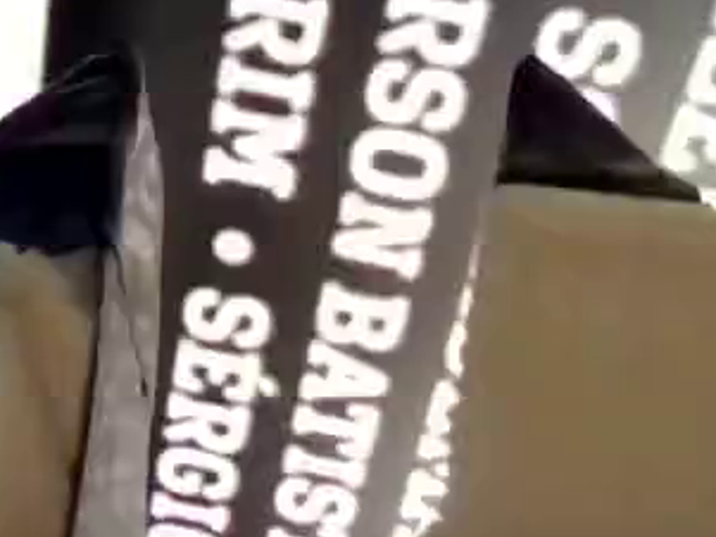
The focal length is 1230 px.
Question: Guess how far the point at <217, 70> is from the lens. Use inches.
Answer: around 14.6 inches

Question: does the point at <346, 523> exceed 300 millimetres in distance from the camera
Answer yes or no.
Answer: yes

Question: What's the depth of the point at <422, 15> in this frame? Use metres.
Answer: around 0.354 metres

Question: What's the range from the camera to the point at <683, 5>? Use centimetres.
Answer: around 34.4 centimetres

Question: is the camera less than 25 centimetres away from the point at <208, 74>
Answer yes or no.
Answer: no

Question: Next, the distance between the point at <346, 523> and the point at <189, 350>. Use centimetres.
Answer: around 9.0 centimetres

